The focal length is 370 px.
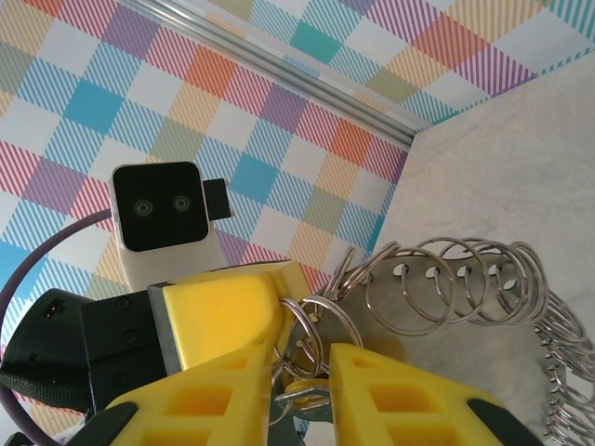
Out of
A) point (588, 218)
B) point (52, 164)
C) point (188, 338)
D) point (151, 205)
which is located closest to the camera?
point (188, 338)

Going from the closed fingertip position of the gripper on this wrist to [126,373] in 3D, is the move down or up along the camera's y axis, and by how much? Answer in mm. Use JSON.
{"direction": "down", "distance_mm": 26}

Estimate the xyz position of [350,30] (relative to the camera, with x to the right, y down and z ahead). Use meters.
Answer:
(0.098, -0.334, 0.625)

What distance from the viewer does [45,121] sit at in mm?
704

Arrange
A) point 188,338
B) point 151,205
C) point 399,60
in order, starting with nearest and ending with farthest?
1. point 188,338
2. point 151,205
3. point 399,60

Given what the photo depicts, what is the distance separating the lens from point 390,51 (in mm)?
638

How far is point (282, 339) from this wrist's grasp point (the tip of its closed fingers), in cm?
1.3

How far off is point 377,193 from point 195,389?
2.757 feet

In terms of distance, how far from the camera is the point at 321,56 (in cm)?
72.8

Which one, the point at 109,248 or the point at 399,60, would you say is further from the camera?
the point at 109,248

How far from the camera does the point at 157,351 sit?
15.4 cm

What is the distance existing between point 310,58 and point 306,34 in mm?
70

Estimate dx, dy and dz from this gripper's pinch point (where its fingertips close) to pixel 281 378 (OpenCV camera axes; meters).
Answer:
(-0.005, 0.014, 0.022)

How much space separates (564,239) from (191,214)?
0.40m

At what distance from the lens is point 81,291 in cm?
71.1

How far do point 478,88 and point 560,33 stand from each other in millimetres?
164

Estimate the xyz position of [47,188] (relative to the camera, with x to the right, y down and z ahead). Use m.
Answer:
(-0.475, -0.070, 0.701)

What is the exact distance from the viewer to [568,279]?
366 mm

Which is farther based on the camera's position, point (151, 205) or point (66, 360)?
point (66, 360)

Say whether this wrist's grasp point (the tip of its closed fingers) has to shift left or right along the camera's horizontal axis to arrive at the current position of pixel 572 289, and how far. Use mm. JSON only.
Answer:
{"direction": "right", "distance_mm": 275}

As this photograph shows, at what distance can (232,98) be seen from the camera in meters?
0.80

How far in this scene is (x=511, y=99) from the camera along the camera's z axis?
0.56 m

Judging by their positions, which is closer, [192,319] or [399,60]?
[192,319]

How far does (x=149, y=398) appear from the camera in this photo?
6.6cm

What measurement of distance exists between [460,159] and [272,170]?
1.250 ft

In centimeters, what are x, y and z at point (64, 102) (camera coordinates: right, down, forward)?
(-45.0, -24.0, 71.3)

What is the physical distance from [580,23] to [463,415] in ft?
1.92
